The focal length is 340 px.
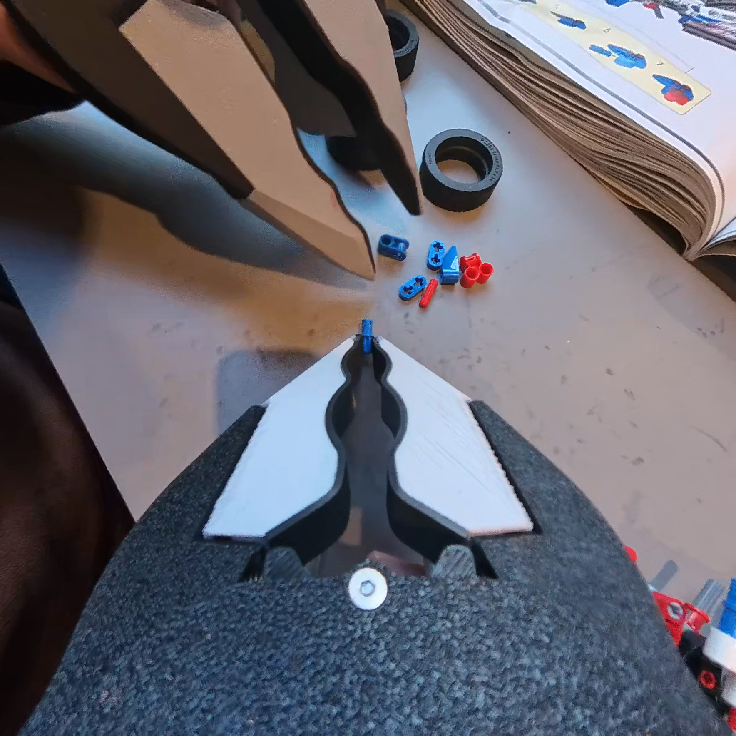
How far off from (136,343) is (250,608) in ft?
0.47

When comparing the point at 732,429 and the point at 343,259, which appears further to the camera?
the point at 732,429

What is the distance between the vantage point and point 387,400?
4.17 inches

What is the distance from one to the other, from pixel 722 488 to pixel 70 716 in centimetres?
22.9

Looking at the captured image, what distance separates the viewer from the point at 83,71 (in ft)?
0.25

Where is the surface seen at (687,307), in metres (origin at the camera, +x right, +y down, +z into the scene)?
(0.170, -0.032, 0.178)

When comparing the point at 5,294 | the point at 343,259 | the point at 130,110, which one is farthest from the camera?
the point at 5,294

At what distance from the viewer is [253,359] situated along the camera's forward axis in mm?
155

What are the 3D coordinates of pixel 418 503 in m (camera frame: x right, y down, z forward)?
(0.011, 0.028, 0.068)

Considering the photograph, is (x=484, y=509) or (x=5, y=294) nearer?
(x=484, y=509)

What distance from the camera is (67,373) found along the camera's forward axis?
0.15 meters

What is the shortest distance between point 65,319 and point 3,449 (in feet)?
0.19

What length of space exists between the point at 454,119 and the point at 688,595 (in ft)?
0.87

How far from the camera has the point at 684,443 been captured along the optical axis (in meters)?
0.16

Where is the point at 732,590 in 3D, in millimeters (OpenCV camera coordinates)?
(108, 66, 97)

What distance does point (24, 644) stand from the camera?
12.8 cm

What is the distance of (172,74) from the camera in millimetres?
85

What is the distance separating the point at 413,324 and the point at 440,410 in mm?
79

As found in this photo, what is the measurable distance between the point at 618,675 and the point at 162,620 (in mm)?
64

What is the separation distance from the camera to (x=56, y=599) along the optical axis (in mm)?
140

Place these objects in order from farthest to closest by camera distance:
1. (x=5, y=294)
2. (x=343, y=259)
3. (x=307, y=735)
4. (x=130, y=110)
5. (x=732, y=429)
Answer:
(x=5, y=294) → (x=732, y=429) → (x=343, y=259) → (x=130, y=110) → (x=307, y=735)

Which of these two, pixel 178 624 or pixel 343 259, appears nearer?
pixel 178 624

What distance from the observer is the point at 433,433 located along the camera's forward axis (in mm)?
86
